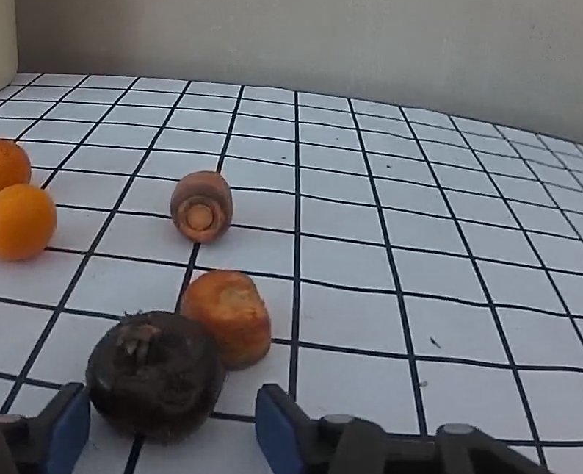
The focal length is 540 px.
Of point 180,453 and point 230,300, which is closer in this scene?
point 180,453

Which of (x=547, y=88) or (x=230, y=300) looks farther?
(x=547, y=88)

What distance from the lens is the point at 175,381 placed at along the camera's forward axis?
0.447 feet

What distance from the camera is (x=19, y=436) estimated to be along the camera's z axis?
0.086 meters

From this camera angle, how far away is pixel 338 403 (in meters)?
0.188

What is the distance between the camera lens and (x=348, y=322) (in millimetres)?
227

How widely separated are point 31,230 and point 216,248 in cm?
8.7

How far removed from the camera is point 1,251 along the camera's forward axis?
0.216 m

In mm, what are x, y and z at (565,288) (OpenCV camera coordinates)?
(153, 25, 275)

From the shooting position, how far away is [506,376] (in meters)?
0.212

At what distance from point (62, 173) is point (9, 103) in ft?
0.490

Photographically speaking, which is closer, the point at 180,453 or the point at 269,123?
the point at 180,453

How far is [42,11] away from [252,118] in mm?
259

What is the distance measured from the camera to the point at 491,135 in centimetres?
46.9

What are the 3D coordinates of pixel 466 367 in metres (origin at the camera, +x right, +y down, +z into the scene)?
(0.073, 0.051, 0.213)

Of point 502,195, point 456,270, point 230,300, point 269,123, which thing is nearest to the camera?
point 230,300

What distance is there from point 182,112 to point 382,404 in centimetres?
29.1

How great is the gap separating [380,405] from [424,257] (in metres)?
0.108

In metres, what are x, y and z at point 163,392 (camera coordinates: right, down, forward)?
(-0.032, 0.040, 0.134)

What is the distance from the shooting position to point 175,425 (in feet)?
0.453

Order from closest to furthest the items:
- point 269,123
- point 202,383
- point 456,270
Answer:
point 202,383 → point 456,270 → point 269,123

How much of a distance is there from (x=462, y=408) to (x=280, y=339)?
0.076 metres

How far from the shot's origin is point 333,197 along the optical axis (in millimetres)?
320
